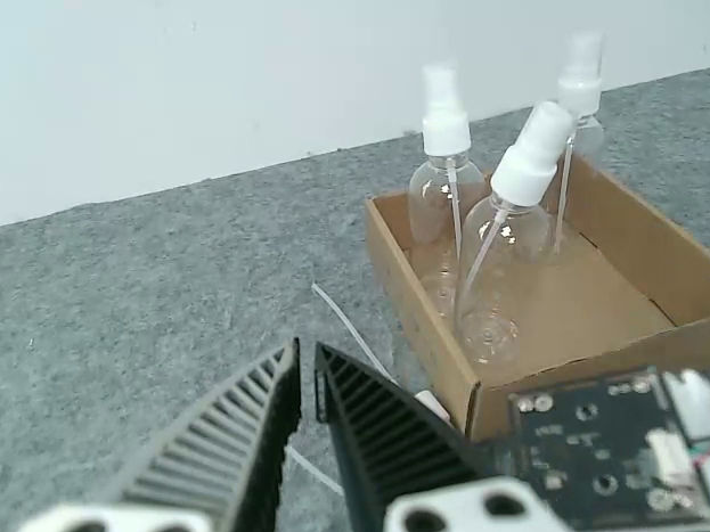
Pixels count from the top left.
Quick one: depth of the point at <422, 14>?
Maybe 411 millimeters.
Along the viewing direction, how far away is the point at <590, 226>?
Estimated at 318 millimeters.
Work out how far the point at <494, 133> is from the camera's viewpoint.
Around 446 millimeters.
The point at <671, 307> and the point at <609, 37>: how much farther off is the second one?
Close to 196 millimeters.
From where the camera stands, is the point at <610, 370> or the point at <386, 131> closer?
Should be the point at <610, 370>.
Kindly provide the distance between the point at <609, 37> and the point at <494, 133>.
~143 millimeters
